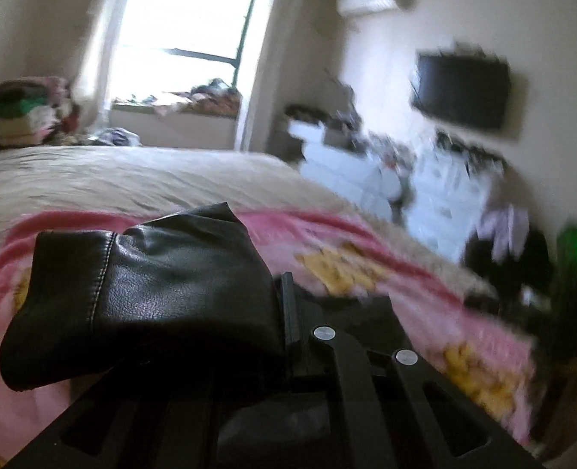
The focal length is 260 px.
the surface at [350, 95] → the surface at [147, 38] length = 2.45 m.
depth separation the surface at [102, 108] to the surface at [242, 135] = 0.85 m.
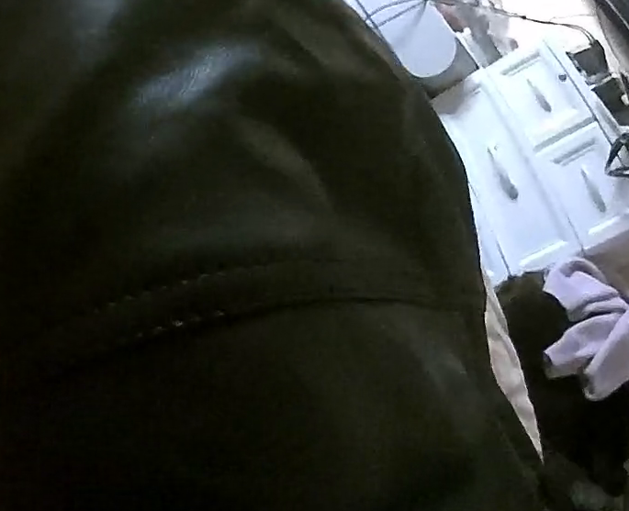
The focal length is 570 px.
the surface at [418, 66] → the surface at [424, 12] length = 0.18 m.
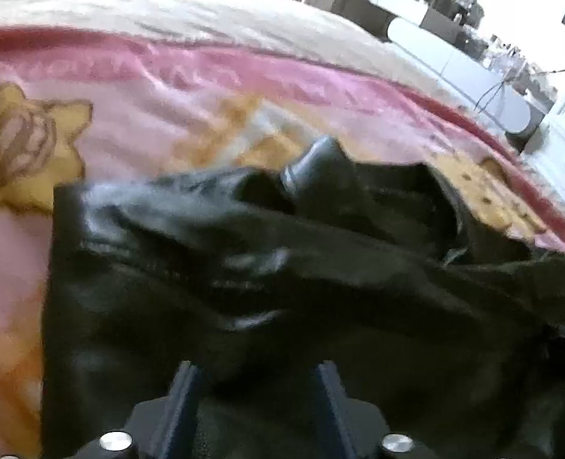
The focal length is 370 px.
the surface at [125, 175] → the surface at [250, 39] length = 0.50 m.
